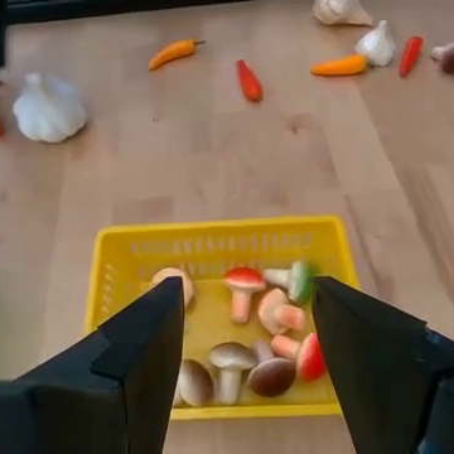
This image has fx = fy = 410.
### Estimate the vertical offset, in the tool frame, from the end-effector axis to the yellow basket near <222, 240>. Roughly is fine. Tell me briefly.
Shift 4 centimetres down.

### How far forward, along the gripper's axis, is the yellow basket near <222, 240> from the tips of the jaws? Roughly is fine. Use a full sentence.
Measured along the approach axis, the fingertips are short of the yellow basket near <222, 240> by 15 centimetres.

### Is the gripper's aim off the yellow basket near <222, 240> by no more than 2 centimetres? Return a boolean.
false

